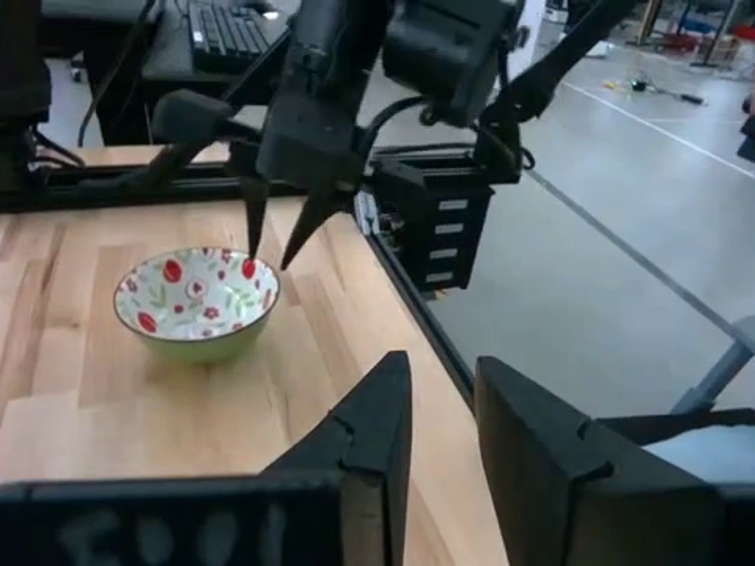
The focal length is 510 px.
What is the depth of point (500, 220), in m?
2.287
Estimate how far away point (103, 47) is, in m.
0.762
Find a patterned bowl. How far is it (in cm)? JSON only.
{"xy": [197, 296], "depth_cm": 43.3}
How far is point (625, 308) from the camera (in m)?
1.862
